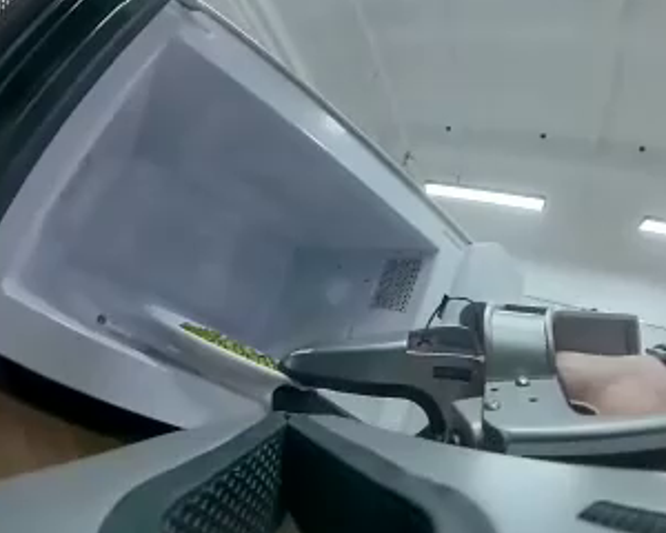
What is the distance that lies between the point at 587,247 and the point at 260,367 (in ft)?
14.229

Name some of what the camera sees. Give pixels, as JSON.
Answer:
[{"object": "plate", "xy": [227, 343]}]

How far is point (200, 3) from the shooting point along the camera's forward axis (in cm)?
16.5

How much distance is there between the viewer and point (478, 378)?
0.145 metres

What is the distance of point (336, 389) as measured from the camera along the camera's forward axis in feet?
0.558

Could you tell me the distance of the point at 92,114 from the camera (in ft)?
0.452

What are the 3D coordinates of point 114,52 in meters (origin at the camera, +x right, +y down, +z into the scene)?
(-0.111, -0.111, 0.131)

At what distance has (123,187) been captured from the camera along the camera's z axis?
36.2 cm

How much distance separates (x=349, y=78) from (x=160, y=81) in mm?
3189

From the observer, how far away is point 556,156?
3263mm

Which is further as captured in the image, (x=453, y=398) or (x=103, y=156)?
(x=103, y=156)

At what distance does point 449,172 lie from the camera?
403.2 centimetres

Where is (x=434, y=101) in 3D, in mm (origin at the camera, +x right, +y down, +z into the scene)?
(1081, -1700, 3218)

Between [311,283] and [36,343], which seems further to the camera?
[311,283]

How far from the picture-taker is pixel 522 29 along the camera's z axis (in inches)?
86.56

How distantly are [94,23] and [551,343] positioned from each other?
24.4cm

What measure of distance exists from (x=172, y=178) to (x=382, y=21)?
3.041 meters

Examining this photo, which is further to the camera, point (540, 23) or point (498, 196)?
point (498, 196)
